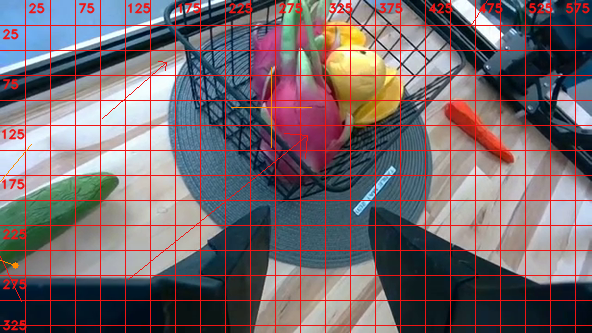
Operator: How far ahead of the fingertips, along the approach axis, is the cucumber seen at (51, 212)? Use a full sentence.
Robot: To be level with the cucumber seen at (51, 212), the gripper must still advance 12.0 cm.
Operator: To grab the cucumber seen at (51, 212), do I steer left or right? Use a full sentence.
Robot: The side of the gripper that the cucumber seen at (51, 212) is on is the left.
